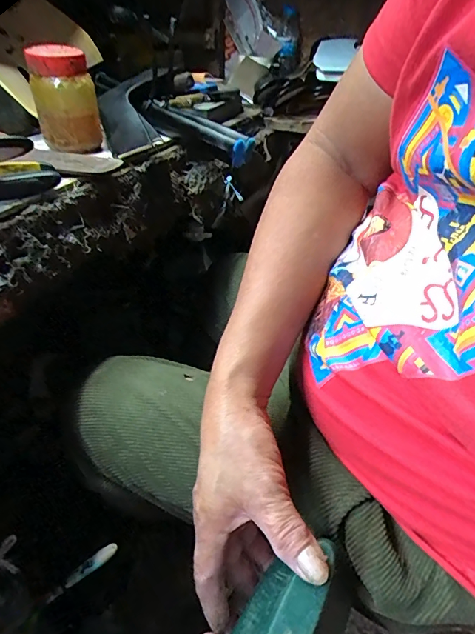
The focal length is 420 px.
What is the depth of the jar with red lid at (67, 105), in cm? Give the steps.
Edge pixels: (54, 43), (74, 153)
Actual size ~ 14.1 cm
Size in the image = sqrt((74 - 54)**2 + (153 - 43)**2) = 112 px
Distance = focal length * actual size / size in the image = 420 * 14.1 / 112 = 52.9 cm
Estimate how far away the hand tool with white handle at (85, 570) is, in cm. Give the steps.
Edge pixels: (45, 602), (117, 545)
Actual size ~ 10.5 cm
Size in the image = sqrt((117 - 45)**2 + (602 - 545)**2) = 92 px
Distance = focal length * actual size / size in the image = 420 * 10.5 / 92 = 47.9 cm
